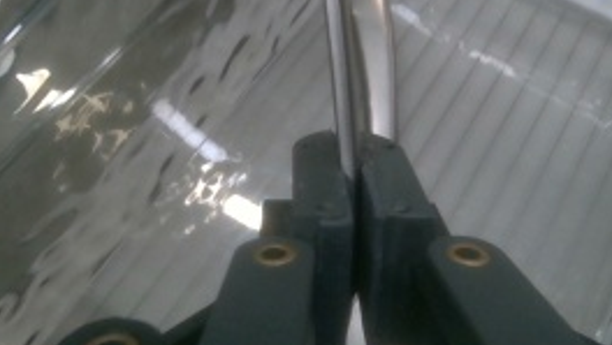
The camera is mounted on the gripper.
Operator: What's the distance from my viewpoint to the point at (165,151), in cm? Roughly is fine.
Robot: 18 cm
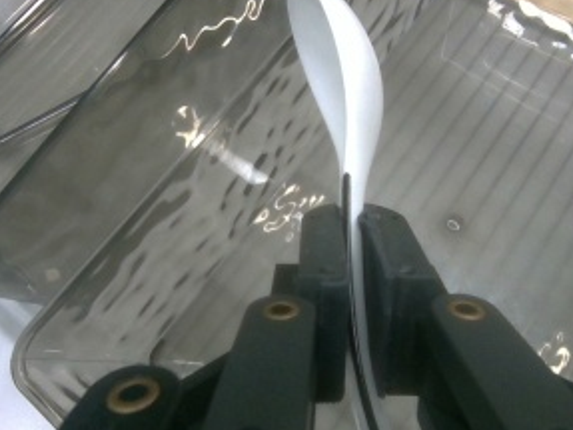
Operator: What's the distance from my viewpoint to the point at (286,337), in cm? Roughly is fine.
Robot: 6 cm
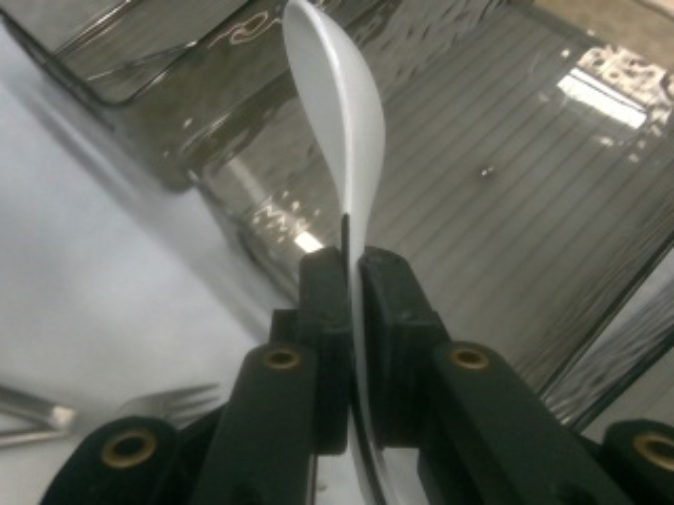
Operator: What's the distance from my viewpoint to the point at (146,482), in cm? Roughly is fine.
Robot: 5 cm
